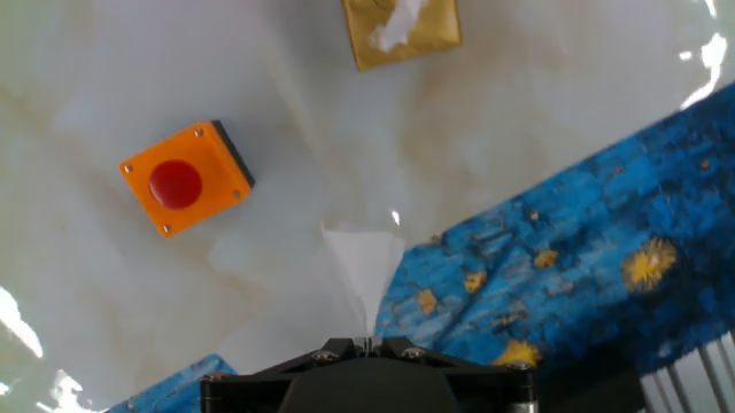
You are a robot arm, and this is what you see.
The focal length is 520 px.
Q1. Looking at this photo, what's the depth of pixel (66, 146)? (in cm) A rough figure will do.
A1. 47 cm

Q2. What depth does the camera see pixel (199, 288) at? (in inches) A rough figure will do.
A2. 20 in

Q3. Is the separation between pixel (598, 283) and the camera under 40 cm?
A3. no

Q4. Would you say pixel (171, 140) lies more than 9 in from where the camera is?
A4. yes

